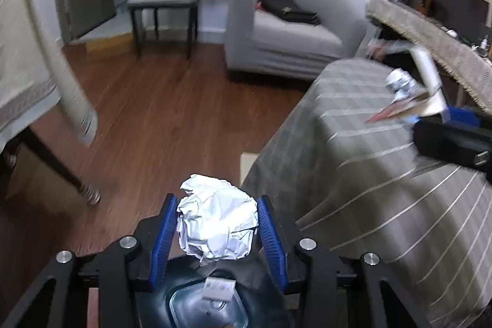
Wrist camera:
Input: Planning a pinch grasp on the crumpled silver-white ball @ (217, 223): how wide is it, in centimetres?
Output: about 4.0 centimeters
Input: Find the depth of the crumpled silver-white ball @ (217, 223). [centimetres]
Output: about 10.2 centimeters
Input: Please tell me the depth of the grey armchair @ (291, 40) as seen from the camera. [centimetres]
Output: about 95.2 centimeters
